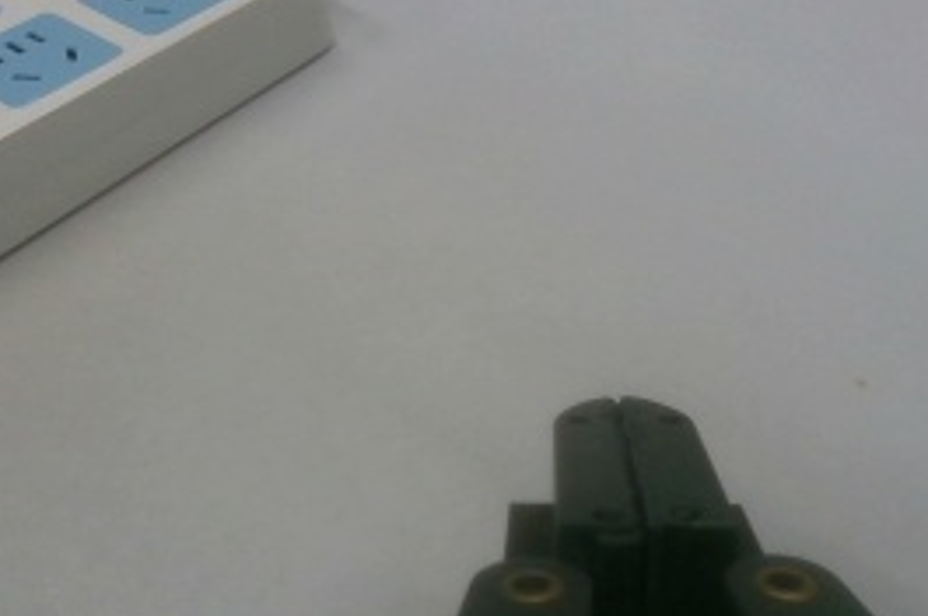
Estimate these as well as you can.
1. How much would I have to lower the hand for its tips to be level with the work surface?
2.1 inches
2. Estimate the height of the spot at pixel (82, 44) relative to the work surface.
1.1 inches
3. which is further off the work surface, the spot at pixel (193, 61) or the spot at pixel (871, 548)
The spot at pixel (193, 61)
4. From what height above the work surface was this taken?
6.0 inches
